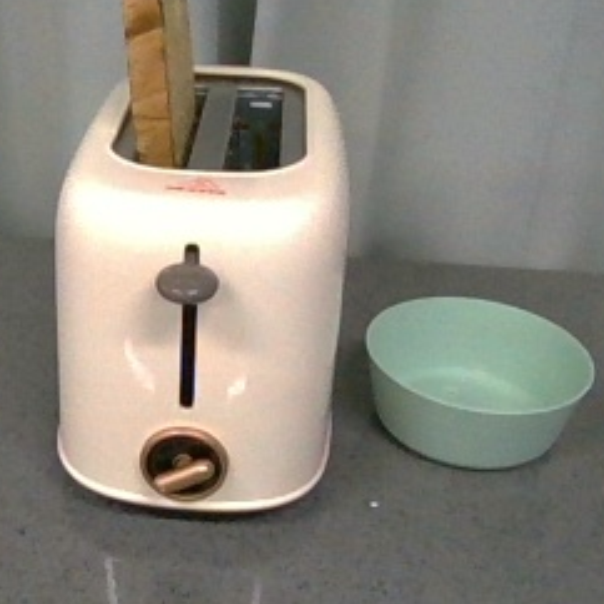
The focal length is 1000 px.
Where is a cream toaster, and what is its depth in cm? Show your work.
Location: (203, 268)
Opposite edges: (58, 289), (340, 289)
Apparent size = 340 - 58 = 282 px
True size: about 11.9 cm
Depth = focal length * true size / apparent size = 1000 * 11.9 / 282 = 42.2 cm
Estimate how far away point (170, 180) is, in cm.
41.0
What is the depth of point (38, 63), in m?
0.698
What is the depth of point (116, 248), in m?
0.402
